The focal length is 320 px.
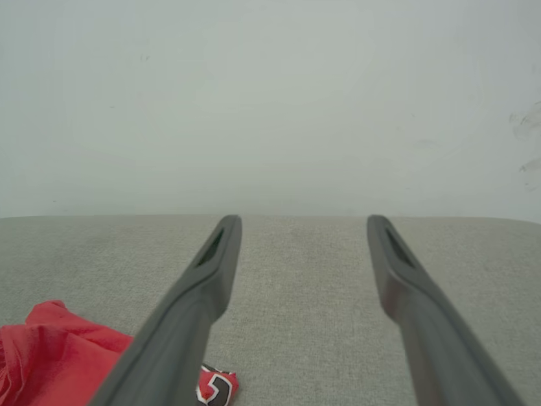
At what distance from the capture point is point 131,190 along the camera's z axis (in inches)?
31.82

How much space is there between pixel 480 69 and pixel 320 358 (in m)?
0.550

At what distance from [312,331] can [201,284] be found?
0.789 feet

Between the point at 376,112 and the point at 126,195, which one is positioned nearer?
the point at 376,112

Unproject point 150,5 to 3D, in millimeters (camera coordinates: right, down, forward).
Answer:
(-221, -366, 600)

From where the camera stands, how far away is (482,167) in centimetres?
58.6

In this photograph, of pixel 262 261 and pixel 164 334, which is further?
pixel 262 261

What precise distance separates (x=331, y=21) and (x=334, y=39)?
2.9 cm

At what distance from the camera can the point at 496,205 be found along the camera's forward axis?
24.08 inches

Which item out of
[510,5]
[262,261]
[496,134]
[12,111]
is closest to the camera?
[262,261]

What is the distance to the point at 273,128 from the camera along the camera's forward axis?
65.0cm

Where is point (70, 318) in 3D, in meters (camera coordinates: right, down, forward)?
(-0.189, 0.109, 0.312)

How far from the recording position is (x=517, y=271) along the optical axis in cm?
33.6

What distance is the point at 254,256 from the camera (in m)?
0.409

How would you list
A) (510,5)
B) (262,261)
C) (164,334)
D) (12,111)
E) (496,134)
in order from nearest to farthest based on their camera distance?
(164,334) < (262,261) < (510,5) < (496,134) < (12,111)

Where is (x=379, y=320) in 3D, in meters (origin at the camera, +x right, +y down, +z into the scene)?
(0.105, 0.112, 0.293)

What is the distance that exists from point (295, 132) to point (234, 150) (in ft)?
0.462

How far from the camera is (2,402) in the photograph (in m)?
0.225

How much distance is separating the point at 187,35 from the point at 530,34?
1.976ft

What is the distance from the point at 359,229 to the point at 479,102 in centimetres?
34.4

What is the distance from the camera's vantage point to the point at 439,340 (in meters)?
0.062

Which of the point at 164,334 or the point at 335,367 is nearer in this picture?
the point at 164,334

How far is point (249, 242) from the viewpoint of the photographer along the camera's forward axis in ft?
1.461
